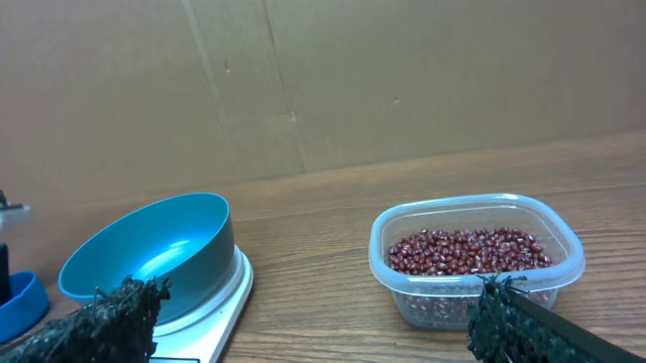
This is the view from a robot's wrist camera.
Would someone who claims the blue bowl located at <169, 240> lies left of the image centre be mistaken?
no

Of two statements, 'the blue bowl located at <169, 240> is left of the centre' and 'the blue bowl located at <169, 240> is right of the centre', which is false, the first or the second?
the second

